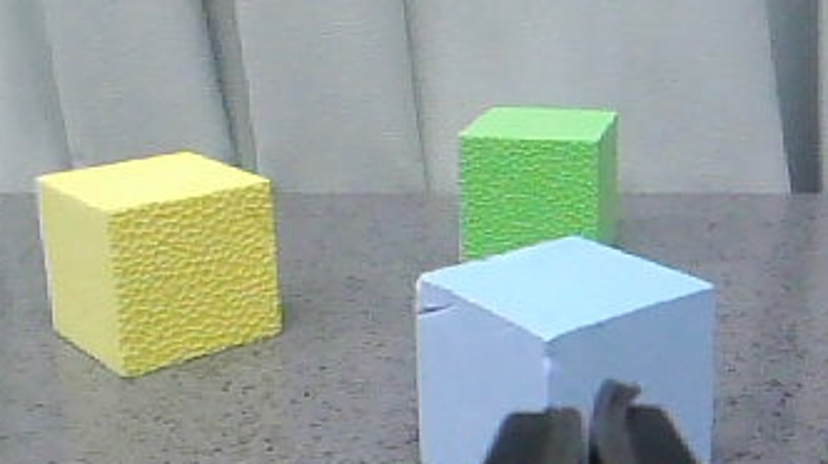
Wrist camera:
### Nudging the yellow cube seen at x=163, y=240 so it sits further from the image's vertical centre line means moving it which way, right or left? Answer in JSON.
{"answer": "left"}

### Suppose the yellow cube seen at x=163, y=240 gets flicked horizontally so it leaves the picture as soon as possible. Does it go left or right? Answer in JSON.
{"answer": "left"}

